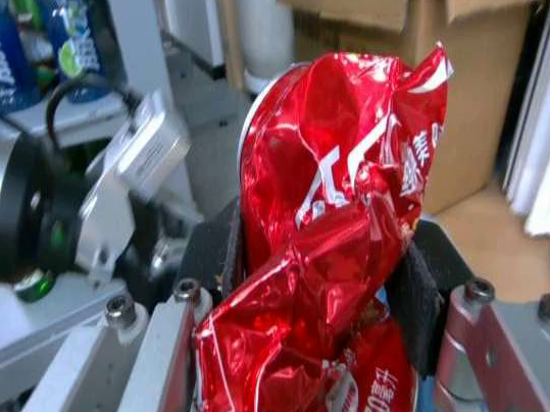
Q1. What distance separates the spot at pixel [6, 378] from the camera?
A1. roughly 55.9 cm

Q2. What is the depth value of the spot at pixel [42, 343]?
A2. roughly 60.5 cm

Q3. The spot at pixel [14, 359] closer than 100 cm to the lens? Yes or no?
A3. yes

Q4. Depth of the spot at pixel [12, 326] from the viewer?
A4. roughly 62.4 cm

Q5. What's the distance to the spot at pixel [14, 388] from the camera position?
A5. roughly 55.7 cm

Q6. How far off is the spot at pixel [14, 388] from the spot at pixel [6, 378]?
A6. roughly 1.9 cm

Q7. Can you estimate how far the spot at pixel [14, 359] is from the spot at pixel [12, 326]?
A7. roughly 6.6 cm

